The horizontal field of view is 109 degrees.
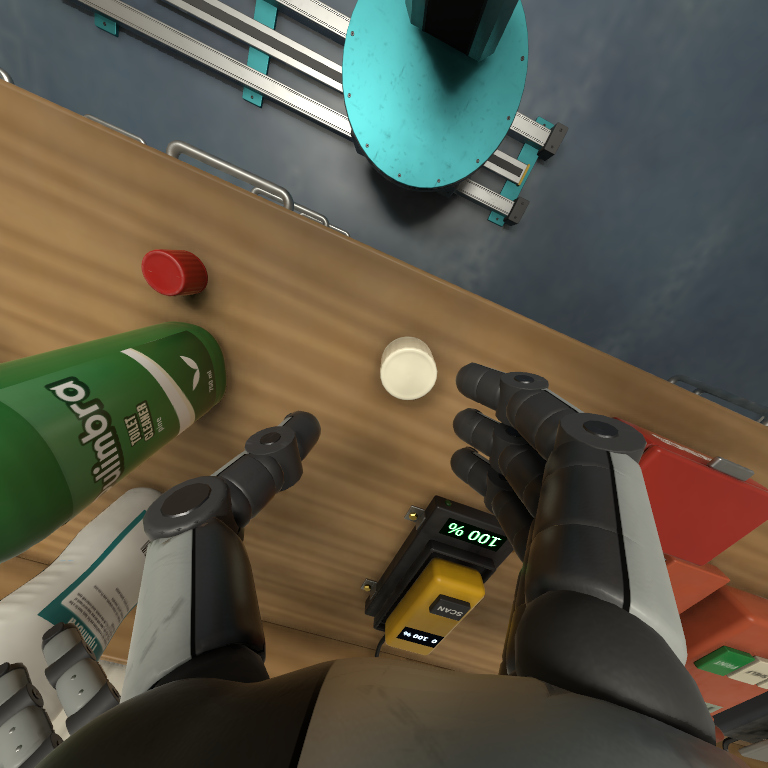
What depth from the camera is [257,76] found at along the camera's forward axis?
0.808m

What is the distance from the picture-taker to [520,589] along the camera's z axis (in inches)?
2.48

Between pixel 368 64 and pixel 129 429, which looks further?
pixel 368 64

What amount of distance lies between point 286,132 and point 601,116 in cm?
99.3

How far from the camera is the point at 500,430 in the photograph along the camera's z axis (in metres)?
0.111

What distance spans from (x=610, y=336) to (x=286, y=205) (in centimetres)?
130.6

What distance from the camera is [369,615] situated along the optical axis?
0.404 metres

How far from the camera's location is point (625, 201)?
932 mm

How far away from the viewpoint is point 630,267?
1.012 metres

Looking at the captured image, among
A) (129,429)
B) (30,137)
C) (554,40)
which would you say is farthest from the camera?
(554,40)

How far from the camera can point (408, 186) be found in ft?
2.413

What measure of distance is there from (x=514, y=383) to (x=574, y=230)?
1208mm

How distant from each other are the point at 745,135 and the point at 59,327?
5.630 ft

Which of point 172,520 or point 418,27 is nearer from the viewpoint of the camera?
point 172,520

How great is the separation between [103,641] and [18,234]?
0.379 m

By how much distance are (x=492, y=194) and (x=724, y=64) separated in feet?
2.313

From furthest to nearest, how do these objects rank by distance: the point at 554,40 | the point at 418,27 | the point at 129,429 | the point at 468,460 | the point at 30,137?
the point at 554,40
the point at 418,27
the point at 30,137
the point at 129,429
the point at 468,460

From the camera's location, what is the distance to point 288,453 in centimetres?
10.7

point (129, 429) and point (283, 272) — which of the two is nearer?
point (129, 429)

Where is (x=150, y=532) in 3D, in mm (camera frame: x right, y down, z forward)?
(-62, 40, 73)

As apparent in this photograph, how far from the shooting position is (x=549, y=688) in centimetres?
2.9

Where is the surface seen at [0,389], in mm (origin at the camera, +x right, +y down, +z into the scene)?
(-174, 2, 124)

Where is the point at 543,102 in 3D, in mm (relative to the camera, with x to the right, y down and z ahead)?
(490, -864, 839)
